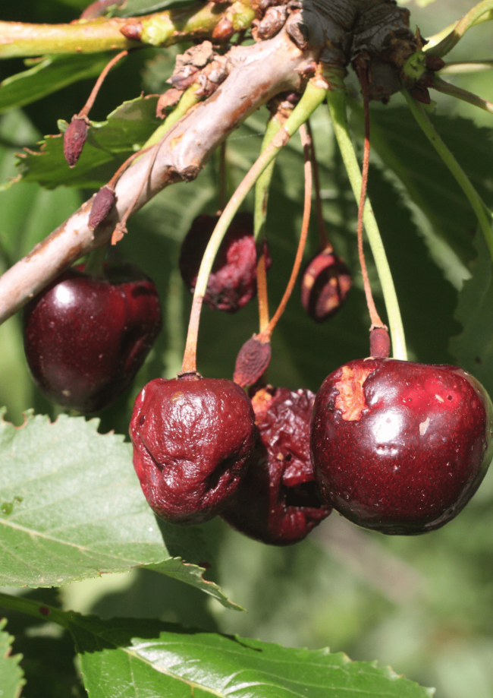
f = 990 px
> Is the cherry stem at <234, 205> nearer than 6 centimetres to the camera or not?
No
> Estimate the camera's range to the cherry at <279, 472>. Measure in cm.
13.0
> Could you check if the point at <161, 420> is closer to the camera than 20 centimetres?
Yes
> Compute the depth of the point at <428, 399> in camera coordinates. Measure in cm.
11.2
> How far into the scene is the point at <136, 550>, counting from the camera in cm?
13.0
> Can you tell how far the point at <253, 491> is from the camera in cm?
12.8
